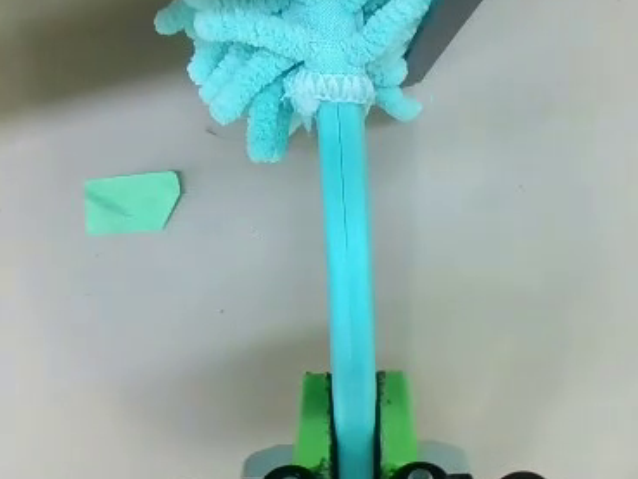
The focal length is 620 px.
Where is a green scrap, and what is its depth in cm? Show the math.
Pixel: (125, 203)
Endpoints: (130, 176), (135, 232)
Size in the image = √((135 − 130)² + (232 − 176)²) = 56 px
Physical size ≈ 2.1 cm
Distance from the camera = focal length × physical size ÷ size in the image = 620 × 2.1 ÷ 56 = 23.2 cm
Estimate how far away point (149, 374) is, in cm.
22.6
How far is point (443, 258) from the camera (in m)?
0.22
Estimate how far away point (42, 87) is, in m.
0.22
